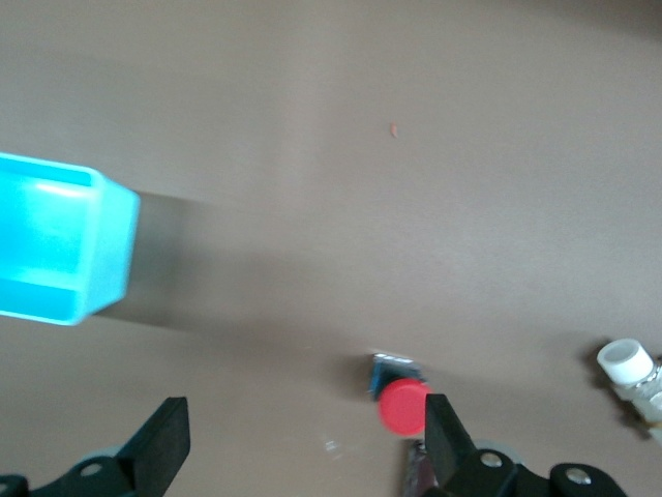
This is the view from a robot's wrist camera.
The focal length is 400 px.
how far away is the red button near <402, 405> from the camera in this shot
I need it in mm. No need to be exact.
266mm.
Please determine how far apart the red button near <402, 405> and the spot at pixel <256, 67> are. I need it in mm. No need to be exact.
290mm.
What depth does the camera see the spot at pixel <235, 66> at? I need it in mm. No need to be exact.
337mm.
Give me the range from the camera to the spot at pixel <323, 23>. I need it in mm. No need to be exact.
337mm.
